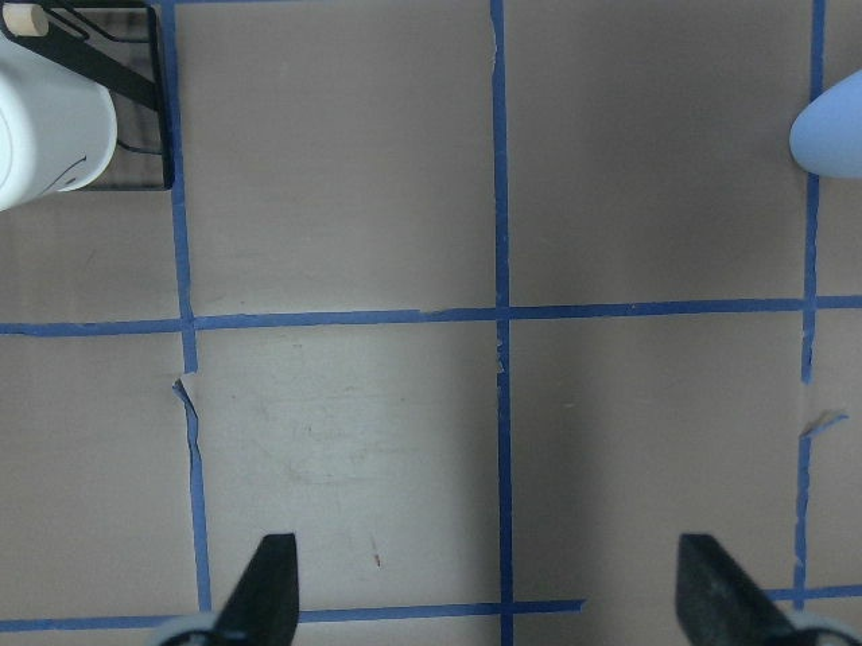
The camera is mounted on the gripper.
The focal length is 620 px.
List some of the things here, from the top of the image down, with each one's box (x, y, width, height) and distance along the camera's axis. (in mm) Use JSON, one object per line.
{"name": "black metal rack", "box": [0, 0, 174, 191], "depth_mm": 445}
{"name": "white cup", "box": [0, 32, 117, 178], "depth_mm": 339}
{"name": "light blue object", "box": [791, 70, 71, 108], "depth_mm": 423}

